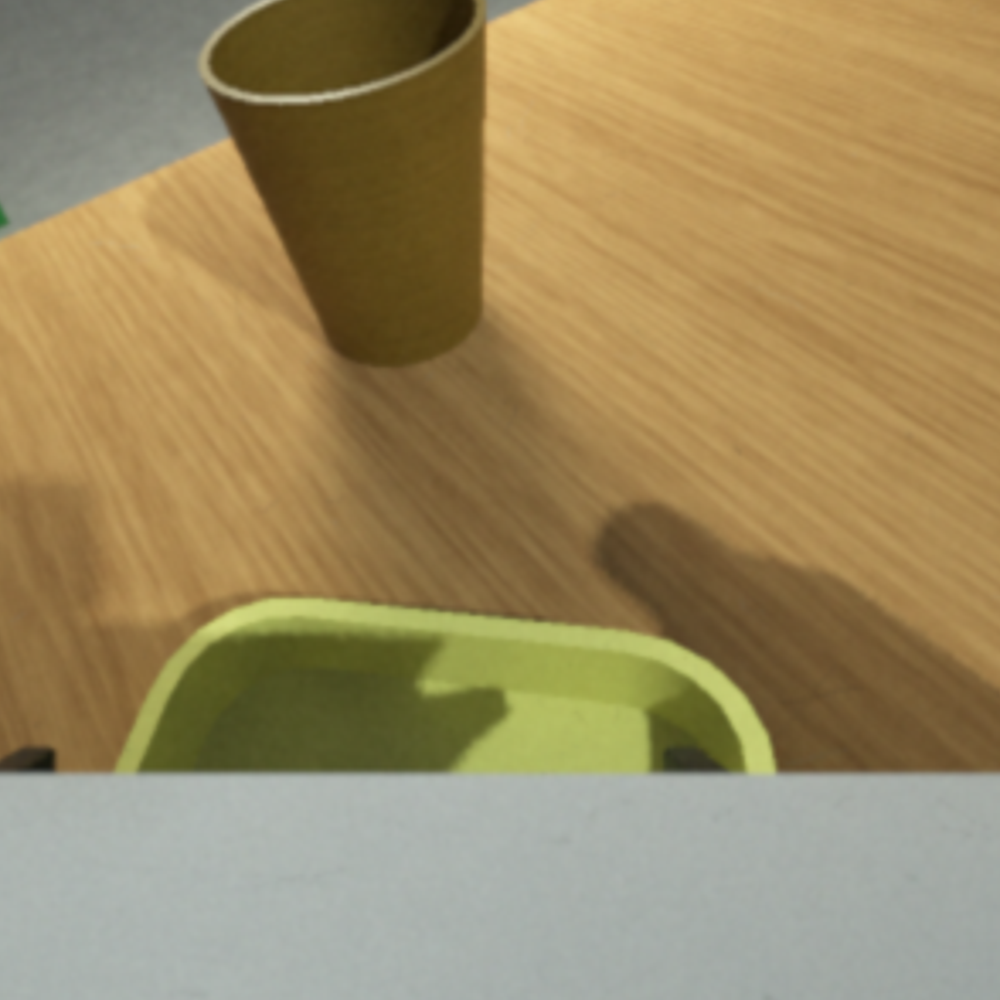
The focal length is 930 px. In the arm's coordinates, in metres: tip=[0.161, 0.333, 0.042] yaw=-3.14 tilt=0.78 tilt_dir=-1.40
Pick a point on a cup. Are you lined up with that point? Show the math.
Cup: at (369, 154)
Where the gripper would land, going straight down: (416, 886)
Offset right in the image ≈ 0.000 m
Offset up in the image ≈ 0.174 m
Image right, in the arm's axes = (cos(yaw), sin(yaw)) = (cos(-3.14), sin(-3.14)) = (-1.000, -0.002)
Image up, in the arm's axes = (-sin(yaw), cos(yaw)) = (0.002, -1.000)
Move = offset right × image right + offset up × image up = 0.000 × (-1.000, -0.002) + 0.174 × (0.002, -1.000) = (0.000, -0.174) m
New position = tip + move = (0.161, 0.333) + (0.000, -0.174) = (0.161, 0.159) m
Distance to move = √(0.000² + (-0.174)²) = 0.174 m
Lined up (within 0.02 m)? 0.174 ≥ 0.02, so no
